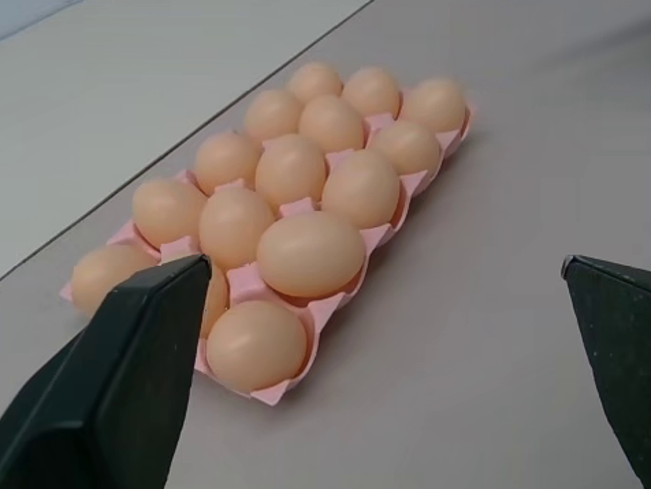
Q: Answer this for the image: pixel x=25, y=339 closer to the camera than pixel x=379, y=84? Return a boolean.
A: true
Q: Is pixel x=189, y=334 less than 6 centimeters away from where the picture was taken? Return a boolean.
A: false
Q: Depth reading at pixel x=486, y=203? (Unit: centimetres) Roughly is fine. Answer in a sentence.
A: I'd estimate 30 centimeters.
Q: What distance is pixel x=638, y=360 from the camera at? (Unit: centimetres) Roughly is fine. Tell me briefly.
A: 8 centimeters or so.
Q: Looking at this photo, what's the depth of pixel x=357, y=255? (Unit: centimetres) Roughly is fine. Tell me briefly.
A: 24 centimeters.
